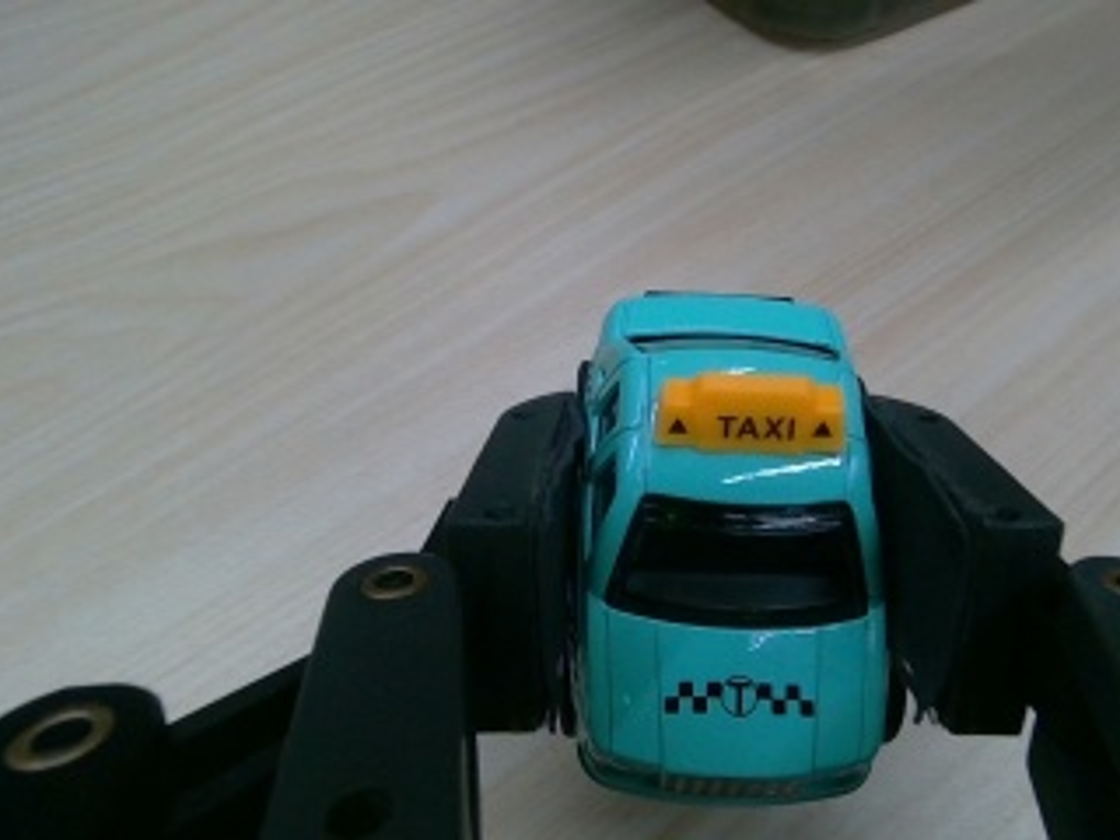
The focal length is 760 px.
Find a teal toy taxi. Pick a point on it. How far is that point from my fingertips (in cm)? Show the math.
Where the fingertips would meet: pixel (723, 463), depth: about 11.2 cm
Teal toy taxi: pixel (733, 684), depth: about 7.8 cm
Ahead = object depth - fingertip depth = 7.8 - 11.2 = -3.4 cm
Right of the fingertips: about -0.2 cm
Down from the fingertips: about 2.1 cm
Total distance = sqrt(ahead^2 + right^2 + down^2) = sqrt((-3.4)^2 + (-0.2)^2 + 2.1^2) = 4.0 cm
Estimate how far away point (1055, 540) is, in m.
0.070
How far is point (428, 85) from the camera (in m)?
0.229
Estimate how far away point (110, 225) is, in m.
0.193
